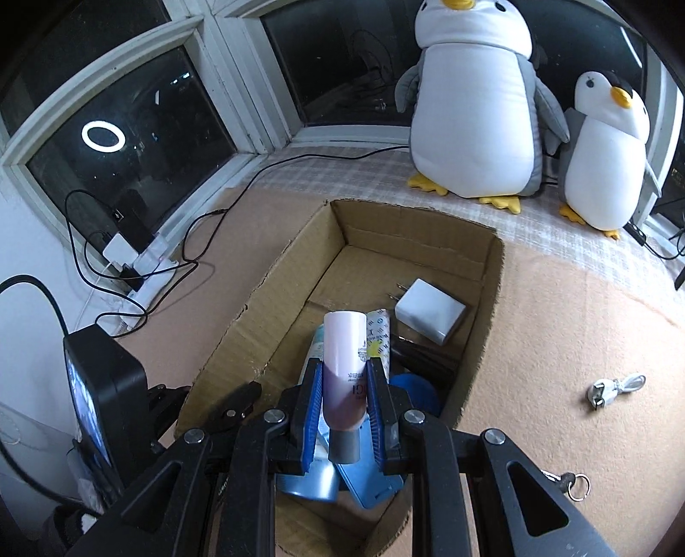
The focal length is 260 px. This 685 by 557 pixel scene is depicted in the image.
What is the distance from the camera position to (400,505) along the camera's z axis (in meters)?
0.123

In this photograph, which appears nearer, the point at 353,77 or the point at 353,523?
the point at 353,523

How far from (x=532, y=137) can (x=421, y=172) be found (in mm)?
155

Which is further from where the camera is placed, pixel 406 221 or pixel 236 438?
pixel 406 221

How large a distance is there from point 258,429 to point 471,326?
0.188m

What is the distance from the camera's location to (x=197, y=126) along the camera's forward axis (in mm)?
385

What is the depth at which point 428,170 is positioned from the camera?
288 mm

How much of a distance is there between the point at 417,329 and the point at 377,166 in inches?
11.05

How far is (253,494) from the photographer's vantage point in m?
0.045

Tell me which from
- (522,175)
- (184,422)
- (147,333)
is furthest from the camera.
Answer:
(147,333)

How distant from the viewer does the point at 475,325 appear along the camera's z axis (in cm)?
18.8

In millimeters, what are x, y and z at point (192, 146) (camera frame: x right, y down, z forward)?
(-301, -300, 399)

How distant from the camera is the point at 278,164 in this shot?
457 mm

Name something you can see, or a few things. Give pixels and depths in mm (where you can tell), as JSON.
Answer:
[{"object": "white cable", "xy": [617, 388]}, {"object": "open cardboard box", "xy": [488, 300]}, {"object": "pink tube", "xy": [345, 369], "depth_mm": 106}]

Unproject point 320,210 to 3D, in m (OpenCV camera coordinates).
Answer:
(-0.021, -0.082, 0.239)

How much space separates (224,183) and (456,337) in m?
0.495

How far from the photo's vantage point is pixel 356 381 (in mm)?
105

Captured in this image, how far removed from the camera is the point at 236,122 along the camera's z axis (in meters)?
0.422
